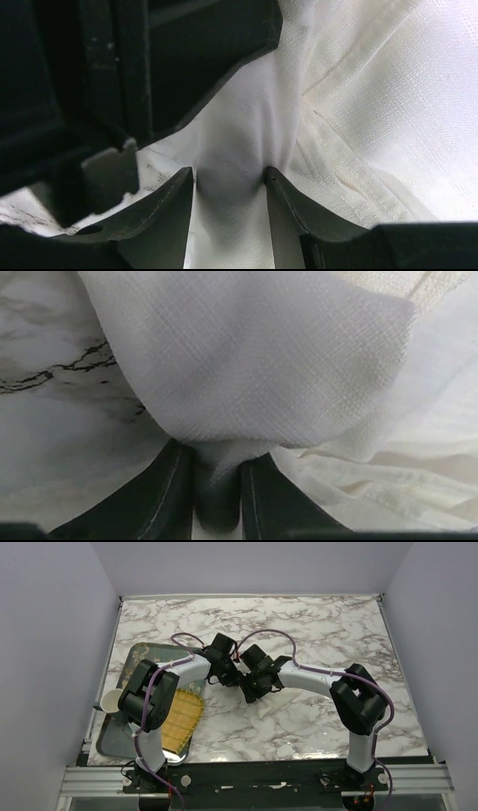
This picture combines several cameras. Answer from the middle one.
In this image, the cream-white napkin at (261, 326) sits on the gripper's right.
